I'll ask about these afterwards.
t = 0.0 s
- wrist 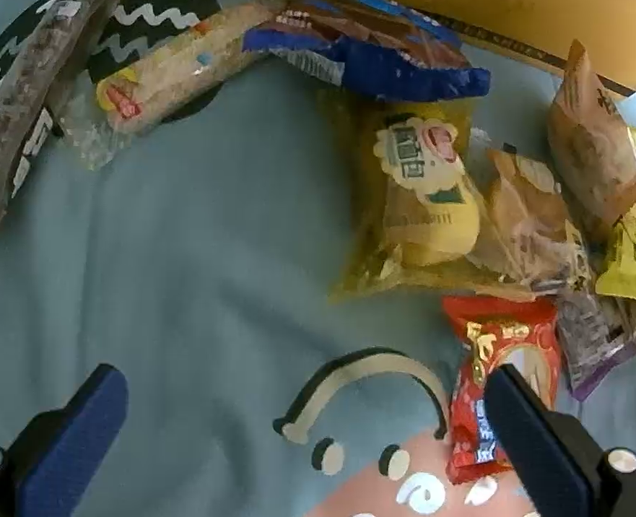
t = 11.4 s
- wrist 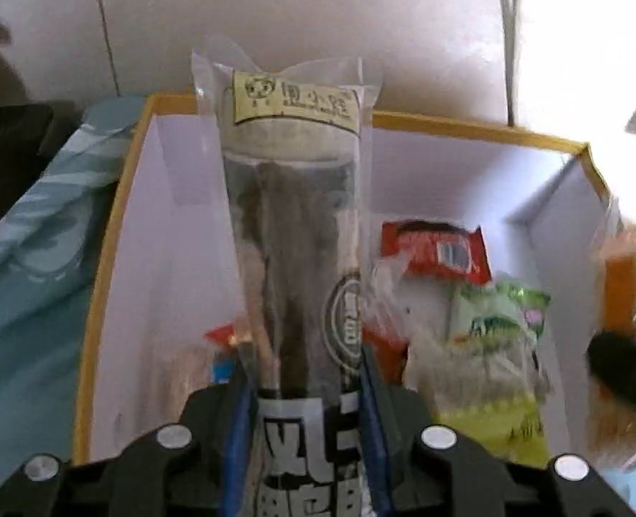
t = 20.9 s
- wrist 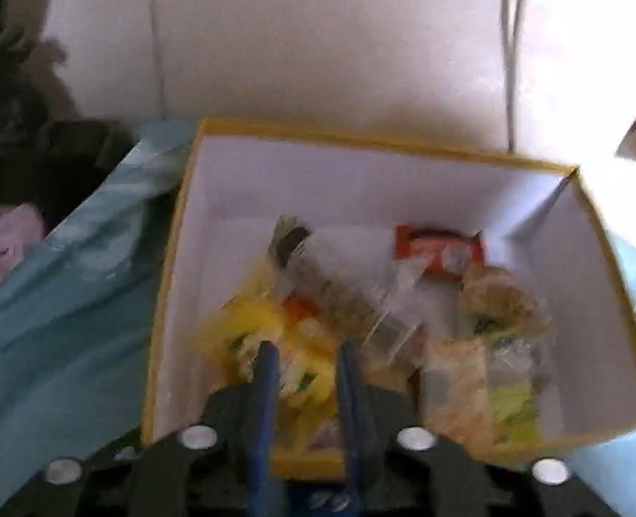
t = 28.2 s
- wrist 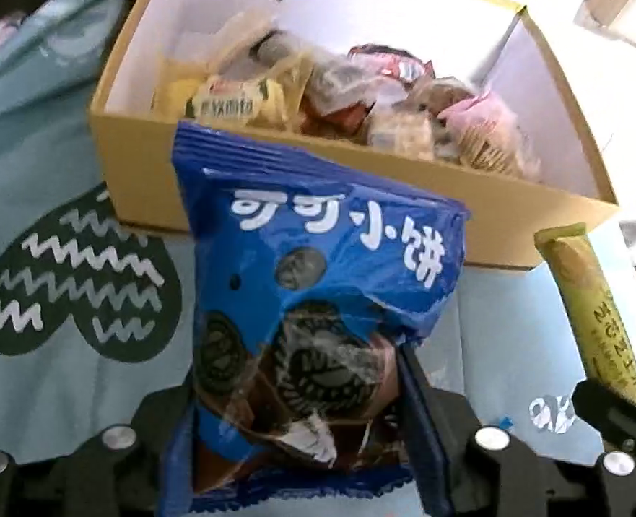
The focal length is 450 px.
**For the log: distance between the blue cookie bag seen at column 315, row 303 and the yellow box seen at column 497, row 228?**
21.5 cm.

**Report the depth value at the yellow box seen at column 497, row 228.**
27.2 cm.

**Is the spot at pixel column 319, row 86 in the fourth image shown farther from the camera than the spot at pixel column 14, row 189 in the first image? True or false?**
True.

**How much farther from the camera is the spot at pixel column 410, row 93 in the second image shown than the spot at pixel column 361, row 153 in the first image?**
15.6 cm.

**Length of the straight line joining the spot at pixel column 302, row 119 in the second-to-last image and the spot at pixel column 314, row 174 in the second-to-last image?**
6.1 cm.

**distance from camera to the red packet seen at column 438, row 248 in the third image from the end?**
32.5 cm.

